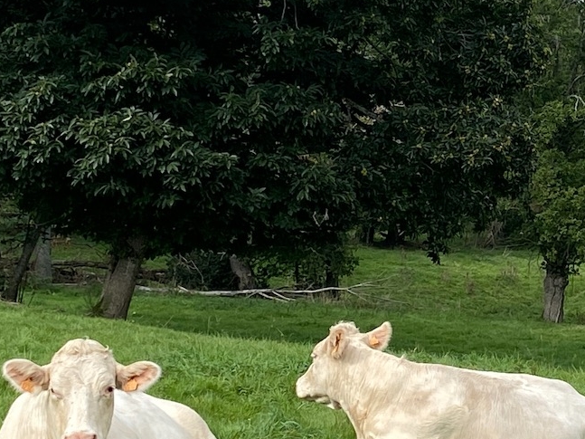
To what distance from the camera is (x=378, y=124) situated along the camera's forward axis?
20833 mm

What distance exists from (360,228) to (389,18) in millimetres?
5305

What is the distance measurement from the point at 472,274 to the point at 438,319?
14.7 metres

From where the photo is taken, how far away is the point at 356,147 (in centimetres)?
2031

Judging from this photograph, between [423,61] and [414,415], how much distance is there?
491 inches

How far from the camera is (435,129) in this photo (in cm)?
2058

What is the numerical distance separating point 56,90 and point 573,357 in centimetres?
1090

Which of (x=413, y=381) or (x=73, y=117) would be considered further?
(x=73, y=117)

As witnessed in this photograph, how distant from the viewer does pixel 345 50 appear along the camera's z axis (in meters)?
19.8

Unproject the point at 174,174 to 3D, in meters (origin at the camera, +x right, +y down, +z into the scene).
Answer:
(-1.72, -0.67, 18.24)

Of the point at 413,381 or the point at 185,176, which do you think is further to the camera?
the point at 185,176

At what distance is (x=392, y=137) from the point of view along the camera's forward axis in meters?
20.9

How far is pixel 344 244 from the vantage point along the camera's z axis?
107 feet

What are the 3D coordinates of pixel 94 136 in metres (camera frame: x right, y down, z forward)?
(-2.84, -1.22, 18.11)

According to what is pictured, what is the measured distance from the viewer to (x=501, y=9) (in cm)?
2296

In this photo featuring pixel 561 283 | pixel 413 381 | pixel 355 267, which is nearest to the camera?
pixel 413 381

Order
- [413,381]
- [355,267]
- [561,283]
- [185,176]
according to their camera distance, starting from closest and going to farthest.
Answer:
[413,381], [185,176], [561,283], [355,267]

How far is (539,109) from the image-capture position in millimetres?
31148

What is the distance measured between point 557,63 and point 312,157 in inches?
566

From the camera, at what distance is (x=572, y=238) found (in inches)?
1124

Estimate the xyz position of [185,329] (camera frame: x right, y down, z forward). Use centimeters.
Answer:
(-203, 216, 2394)

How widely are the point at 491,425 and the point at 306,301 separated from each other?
978 inches
